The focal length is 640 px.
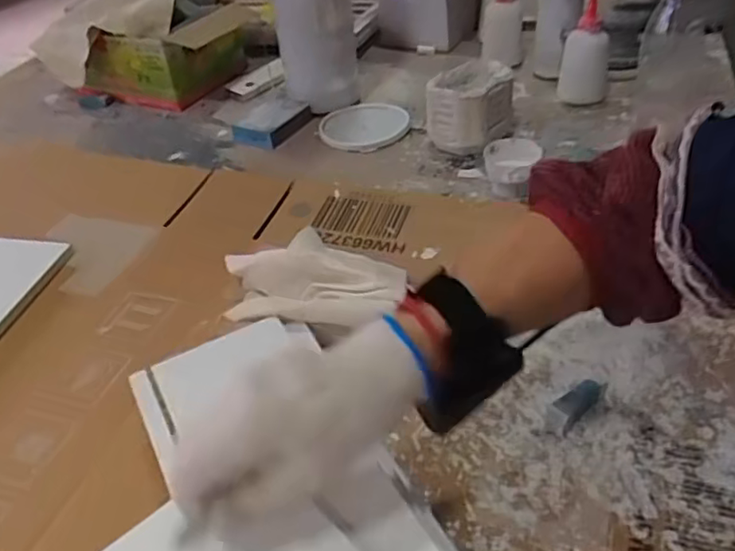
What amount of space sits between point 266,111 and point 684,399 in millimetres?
677

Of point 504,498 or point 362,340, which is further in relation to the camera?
point 504,498

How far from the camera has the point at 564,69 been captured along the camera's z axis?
33.50 inches

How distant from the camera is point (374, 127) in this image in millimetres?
884

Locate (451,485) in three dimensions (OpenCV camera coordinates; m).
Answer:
(0.059, 0.149, 0.454)

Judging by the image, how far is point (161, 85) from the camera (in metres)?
0.988

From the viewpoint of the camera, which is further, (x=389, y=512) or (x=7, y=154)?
(x=7, y=154)

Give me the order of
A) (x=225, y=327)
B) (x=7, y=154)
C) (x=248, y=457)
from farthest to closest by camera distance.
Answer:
(x=7, y=154) → (x=225, y=327) → (x=248, y=457)

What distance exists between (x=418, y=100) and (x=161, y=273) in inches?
20.97

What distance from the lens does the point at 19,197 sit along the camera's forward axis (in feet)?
2.678

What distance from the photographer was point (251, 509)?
0.310 metres

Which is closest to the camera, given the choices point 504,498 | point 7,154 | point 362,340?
point 362,340

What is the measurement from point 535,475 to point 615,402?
0.304 ft

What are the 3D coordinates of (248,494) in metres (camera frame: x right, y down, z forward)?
(-0.057, 0.105, 0.307)

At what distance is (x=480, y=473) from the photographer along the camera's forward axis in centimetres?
45.9

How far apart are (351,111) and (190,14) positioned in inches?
13.18

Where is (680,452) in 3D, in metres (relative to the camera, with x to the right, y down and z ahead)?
(0.222, 0.126, 0.455)

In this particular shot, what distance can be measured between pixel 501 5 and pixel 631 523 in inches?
30.24

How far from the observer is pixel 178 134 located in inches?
36.08

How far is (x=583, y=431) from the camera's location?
0.477 metres

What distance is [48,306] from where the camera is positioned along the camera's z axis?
2.079ft

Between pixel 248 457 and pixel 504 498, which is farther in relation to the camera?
pixel 504 498

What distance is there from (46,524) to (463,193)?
0.522 meters
